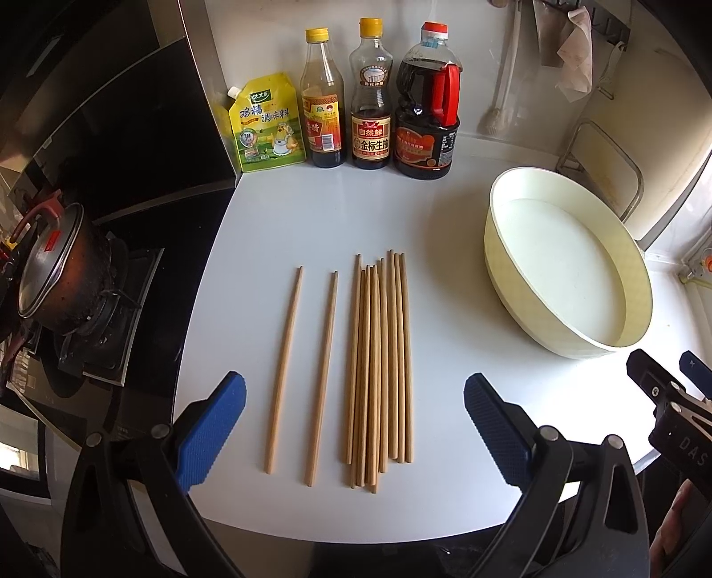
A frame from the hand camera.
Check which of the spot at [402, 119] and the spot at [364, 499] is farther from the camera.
The spot at [402, 119].
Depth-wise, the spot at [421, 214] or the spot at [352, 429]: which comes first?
The spot at [352, 429].
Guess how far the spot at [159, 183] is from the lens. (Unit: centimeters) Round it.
Roughly 40 cm.
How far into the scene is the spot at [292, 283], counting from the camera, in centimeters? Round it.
Roughly 33 cm.
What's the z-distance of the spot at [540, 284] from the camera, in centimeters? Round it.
Roughly 28 cm.
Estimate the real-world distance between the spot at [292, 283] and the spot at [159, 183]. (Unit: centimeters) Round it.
Roughly 39 cm.
